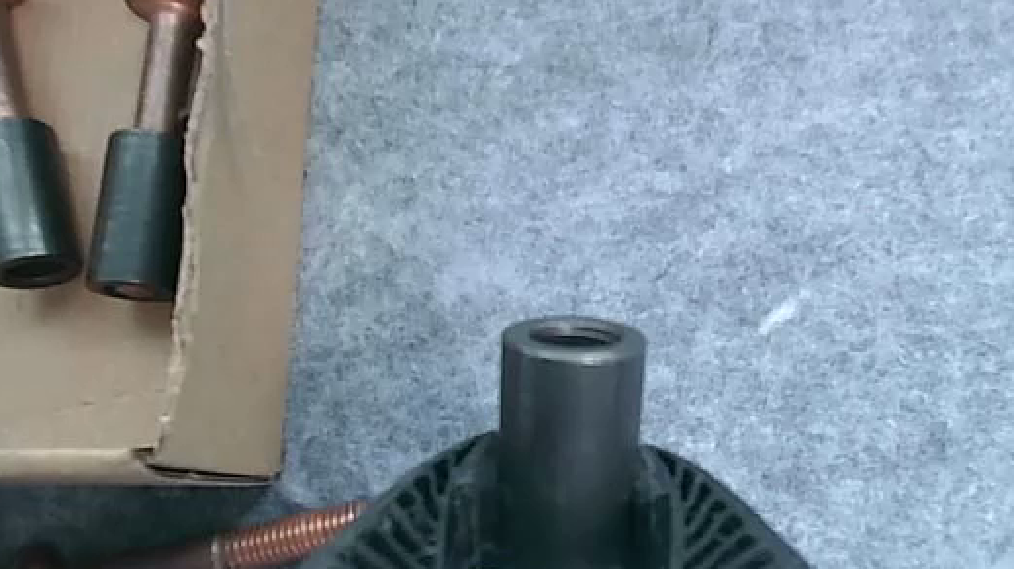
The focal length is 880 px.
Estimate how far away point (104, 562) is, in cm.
17.6
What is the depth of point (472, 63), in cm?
20.6
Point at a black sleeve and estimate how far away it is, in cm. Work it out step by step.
Position in the image: (570, 450)
Edges: (498, 463), (639, 469)
Apparent size = sqrt((639 - 498)**2 + (469 - 463)**2) = 141 px
Physical size ~ 1.8 cm
Depth = focal length * physical size / apparent size = 880 * 1.8 / 141 = 11.2 cm
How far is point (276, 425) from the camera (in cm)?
18.0
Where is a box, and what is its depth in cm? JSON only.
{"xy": [243, 218], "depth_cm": 16.8}
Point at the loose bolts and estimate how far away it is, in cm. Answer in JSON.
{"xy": [183, 566], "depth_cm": 17.5}
